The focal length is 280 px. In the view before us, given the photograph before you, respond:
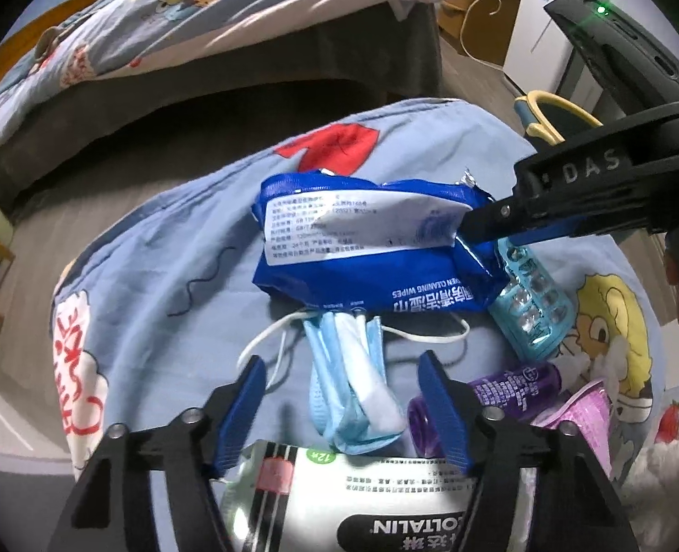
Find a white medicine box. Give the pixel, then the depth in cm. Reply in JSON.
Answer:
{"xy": [388, 516], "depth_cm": 8.6}

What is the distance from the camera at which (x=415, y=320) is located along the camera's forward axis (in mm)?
159

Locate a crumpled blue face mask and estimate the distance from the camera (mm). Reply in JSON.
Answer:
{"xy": [352, 378], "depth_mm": 116}

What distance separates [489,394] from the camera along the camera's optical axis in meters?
0.113

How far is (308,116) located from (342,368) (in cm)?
69.2

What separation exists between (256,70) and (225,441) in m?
0.618

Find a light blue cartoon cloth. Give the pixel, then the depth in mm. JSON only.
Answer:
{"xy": [168, 269], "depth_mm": 166}

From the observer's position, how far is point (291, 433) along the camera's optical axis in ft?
0.426

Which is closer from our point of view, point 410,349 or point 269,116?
point 410,349

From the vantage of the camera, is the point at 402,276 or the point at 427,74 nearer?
the point at 402,276

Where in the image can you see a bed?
(204,44)

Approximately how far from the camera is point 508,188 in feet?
0.679

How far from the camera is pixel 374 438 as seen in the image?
10.3cm

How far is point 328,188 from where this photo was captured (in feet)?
0.454

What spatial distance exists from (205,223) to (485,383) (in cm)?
19.9

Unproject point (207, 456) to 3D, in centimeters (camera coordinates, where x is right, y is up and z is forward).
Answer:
(-3.5, -4.7, 5.8)

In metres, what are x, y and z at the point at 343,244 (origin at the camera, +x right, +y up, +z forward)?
(0.002, 0.015, 0.133)

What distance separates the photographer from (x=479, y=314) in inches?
6.28

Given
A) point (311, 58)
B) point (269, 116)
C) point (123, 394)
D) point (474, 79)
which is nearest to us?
point (123, 394)

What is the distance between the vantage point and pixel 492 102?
743 mm

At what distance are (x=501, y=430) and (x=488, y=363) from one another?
93mm
